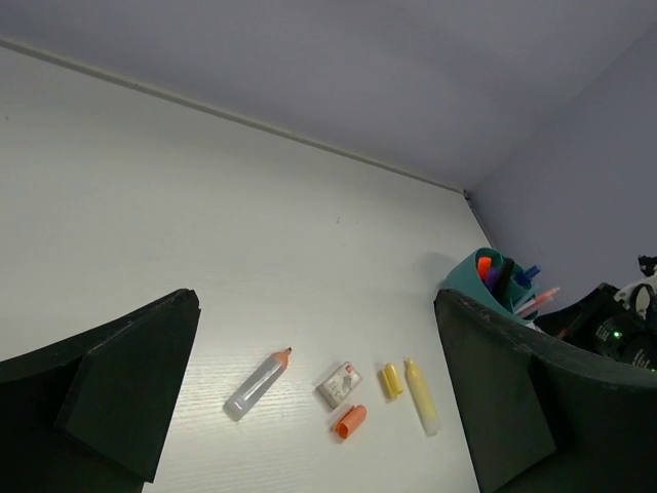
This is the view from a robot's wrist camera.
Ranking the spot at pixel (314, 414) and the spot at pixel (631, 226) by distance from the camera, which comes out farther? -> The spot at pixel (631, 226)
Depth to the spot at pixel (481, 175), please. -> 41.4 in
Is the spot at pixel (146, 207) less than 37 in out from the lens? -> Yes
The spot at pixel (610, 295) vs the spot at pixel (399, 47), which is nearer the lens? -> The spot at pixel (610, 295)
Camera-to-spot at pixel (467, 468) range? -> 20.7 in
